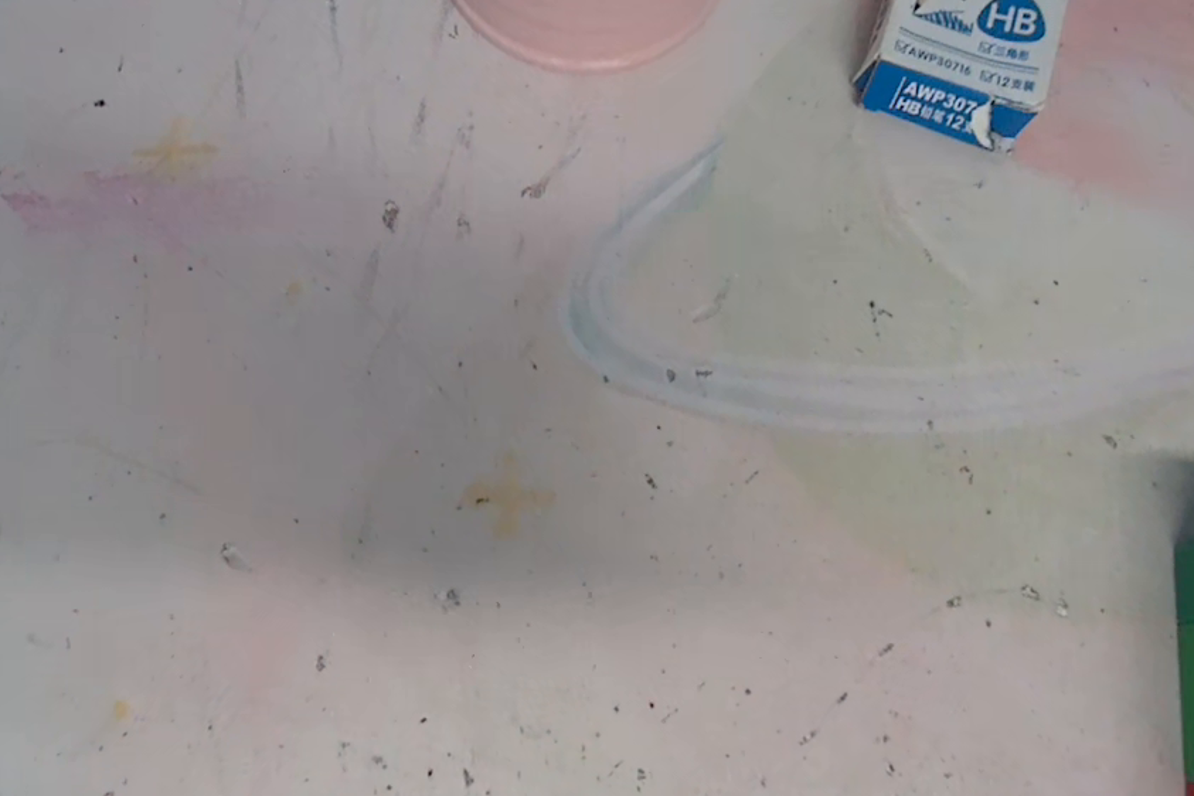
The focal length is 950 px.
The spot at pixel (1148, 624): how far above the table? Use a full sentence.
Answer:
Measured up from the table, the spot at pixel (1148, 624) is at 0.0 cm.
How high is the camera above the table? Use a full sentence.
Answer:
The camera is 25.8 cm above the table.
